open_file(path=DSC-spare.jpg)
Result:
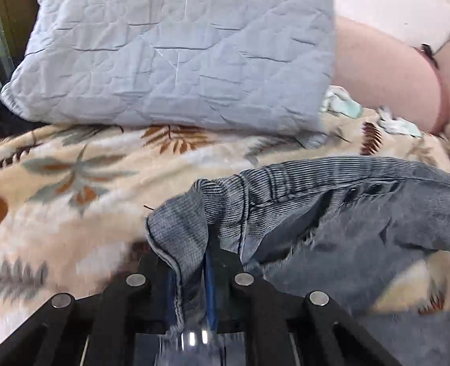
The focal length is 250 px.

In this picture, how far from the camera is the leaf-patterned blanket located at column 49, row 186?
11.5 inches.

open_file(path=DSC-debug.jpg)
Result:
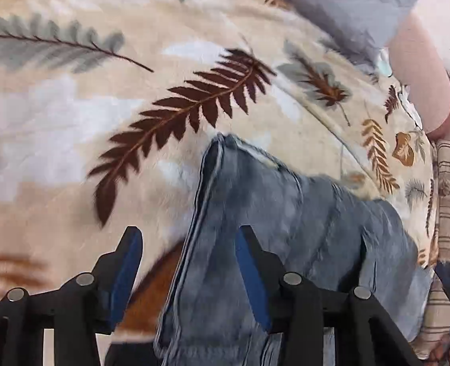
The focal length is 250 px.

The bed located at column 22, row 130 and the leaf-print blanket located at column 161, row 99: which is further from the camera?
The leaf-print blanket.

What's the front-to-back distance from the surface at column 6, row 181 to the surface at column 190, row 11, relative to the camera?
4.3 inches.

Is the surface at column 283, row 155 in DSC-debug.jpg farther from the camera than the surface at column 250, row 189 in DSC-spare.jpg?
Yes.

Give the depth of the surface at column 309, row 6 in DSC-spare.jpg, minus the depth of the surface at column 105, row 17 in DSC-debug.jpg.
6.4 inches.

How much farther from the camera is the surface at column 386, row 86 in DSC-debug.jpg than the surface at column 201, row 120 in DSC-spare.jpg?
6.3 inches.

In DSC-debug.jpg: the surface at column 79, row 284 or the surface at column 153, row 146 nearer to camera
The surface at column 79, row 284.

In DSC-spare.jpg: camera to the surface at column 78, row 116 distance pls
12.9 inches.

